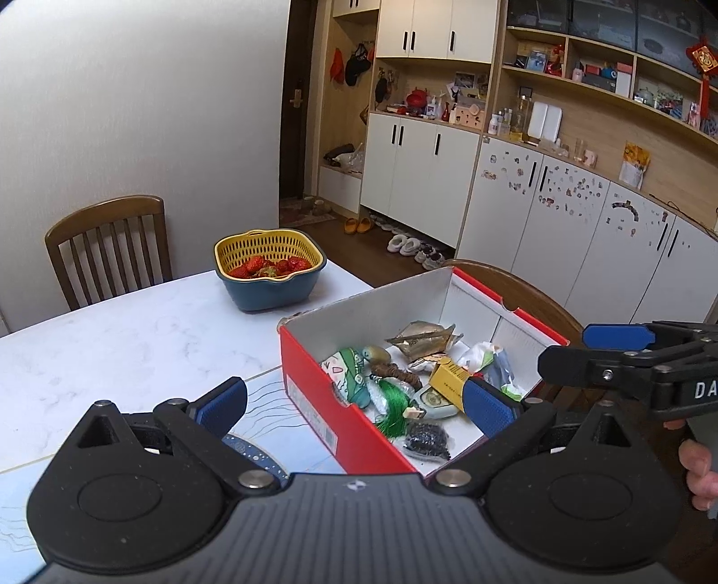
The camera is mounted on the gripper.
**Question:** What's the depth of the surface at (152, 76) in this frame? Answer in a sentence.
**Answer:** In this image, the depth of the surface at (152, 76) is roughly 79 centimeters.

**Question:** Does the surface at (381, 66) lie beyond 100 centimeters of the camera? True or false?
**Answer:** true

**Question:** What's the camera depth reading for the surface at (330, 86)? Answer in a sentence.
**Answer:** The surface at (330, 86) sits 264 centimeters from the camera.

**Question:** At what distance from the camera does the surface at (491, 297) appear? Answer in a sentence.
**Answer:** Relative to the camera, the surface at (491, 297) sits at a depth of 44 centimeters.

**Question:** How far are the surface at (152, 76) and the surface at (491, 297) from each other? Answer in a sentence.
**Answer:** In the real scene, the surface at (152, 76) and the surface at (491, 297) are separated by 120 centimeters, point to point.

